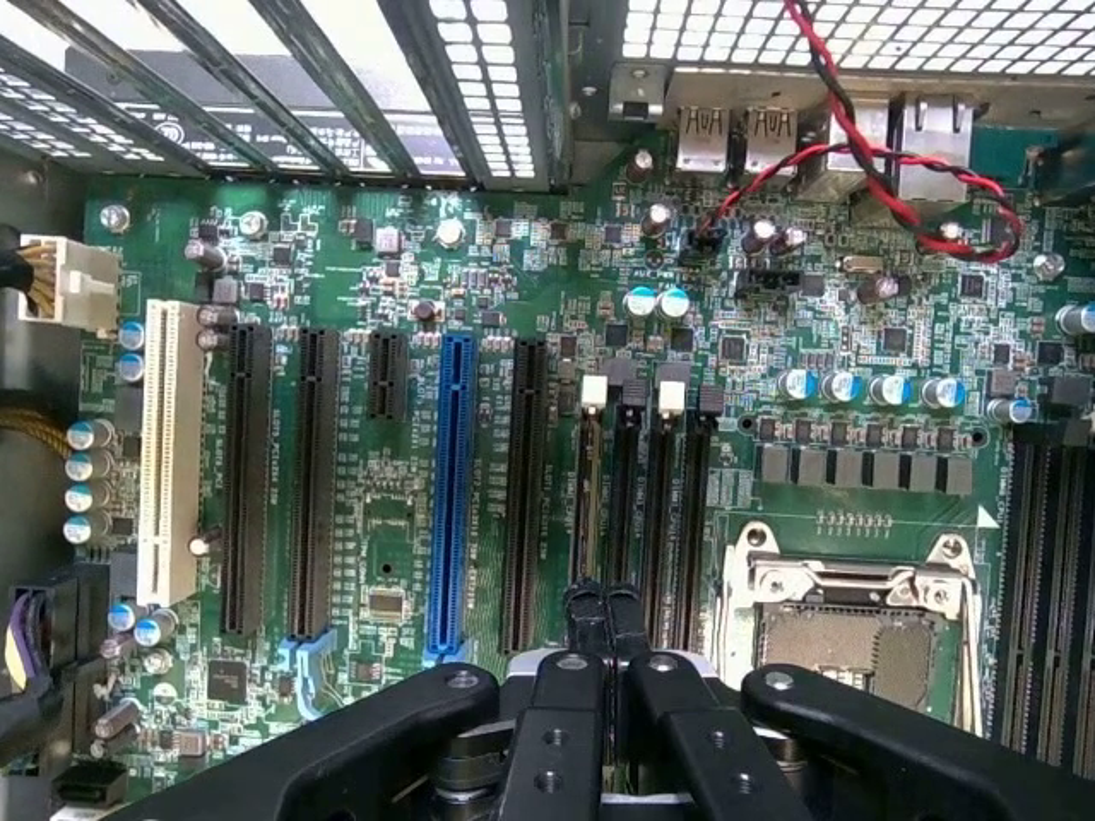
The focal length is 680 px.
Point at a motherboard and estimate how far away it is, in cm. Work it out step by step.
Position in the image: (397, 411)
Opposite edges: (110, 473), (1059, 450)
Size in pixels = √((1059 - 110)² + (473 - 450)²) = 949 px
Real size ≈ 27.6 cm
Depth = focal length · real size / size in pixels = 680 · 27.6 / 949 = 19.8 cm
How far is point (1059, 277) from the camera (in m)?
0.190
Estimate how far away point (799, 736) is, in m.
0.097
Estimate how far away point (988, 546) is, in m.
0.193
